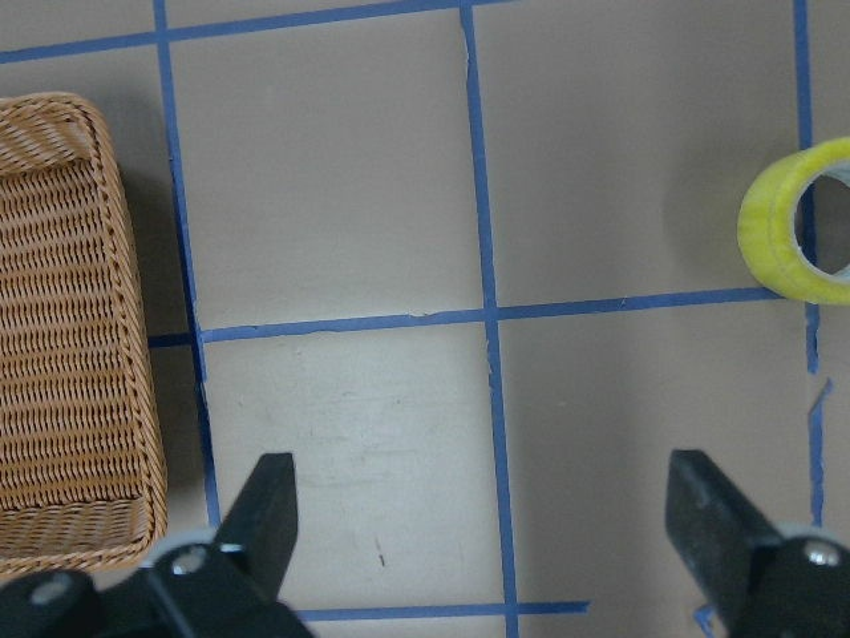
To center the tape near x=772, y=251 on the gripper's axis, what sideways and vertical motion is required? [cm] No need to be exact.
21 right and 3 up
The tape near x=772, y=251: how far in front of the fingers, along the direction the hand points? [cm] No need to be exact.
27
